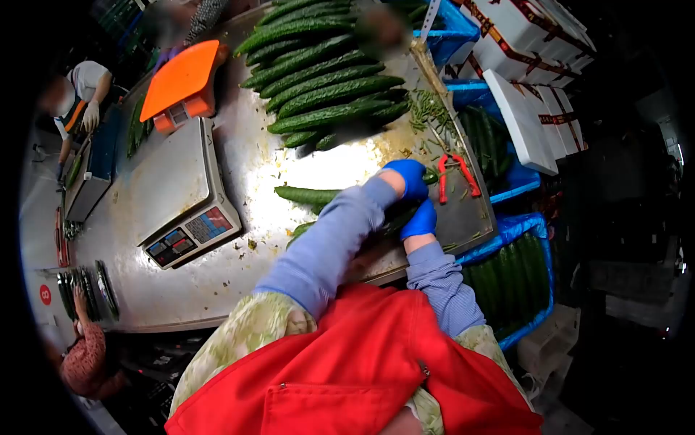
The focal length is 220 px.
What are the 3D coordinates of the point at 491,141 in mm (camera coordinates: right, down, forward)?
(473, -269, 650)

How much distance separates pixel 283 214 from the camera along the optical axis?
49.6 cm

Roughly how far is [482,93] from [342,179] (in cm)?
68.8

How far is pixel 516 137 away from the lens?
0.546 m

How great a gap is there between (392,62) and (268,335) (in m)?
0.670

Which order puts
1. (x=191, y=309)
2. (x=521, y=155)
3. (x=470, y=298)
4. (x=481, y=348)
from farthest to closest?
(x=521, y=155)
(x=191, y=309)
(x=470, y=298)
(x=481, y=348)

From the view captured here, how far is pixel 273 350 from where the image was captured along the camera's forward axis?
0.150m

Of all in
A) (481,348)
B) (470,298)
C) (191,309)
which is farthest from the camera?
(191,309)

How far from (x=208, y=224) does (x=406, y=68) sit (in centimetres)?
66.5

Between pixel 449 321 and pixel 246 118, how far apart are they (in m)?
0.657

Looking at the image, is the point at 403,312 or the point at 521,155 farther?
the point at 521,155

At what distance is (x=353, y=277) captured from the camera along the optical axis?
48.7 centimetres

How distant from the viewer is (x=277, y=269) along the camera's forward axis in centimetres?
27.2

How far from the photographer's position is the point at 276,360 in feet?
0.464

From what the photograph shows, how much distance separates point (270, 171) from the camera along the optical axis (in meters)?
0.503

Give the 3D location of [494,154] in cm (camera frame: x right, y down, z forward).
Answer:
(46.7, -21.3, 63.6)

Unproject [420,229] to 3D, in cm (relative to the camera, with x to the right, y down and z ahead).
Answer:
(10.9, 2.2, 37.8)

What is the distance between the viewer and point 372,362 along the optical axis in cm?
17.8

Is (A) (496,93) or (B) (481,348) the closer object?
(B) (481,348)

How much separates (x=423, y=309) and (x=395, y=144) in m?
0.380

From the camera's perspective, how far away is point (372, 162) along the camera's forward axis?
19.71 inches

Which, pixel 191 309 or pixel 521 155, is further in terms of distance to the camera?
pixel 521 155

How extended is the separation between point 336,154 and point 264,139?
19.2 centimetres
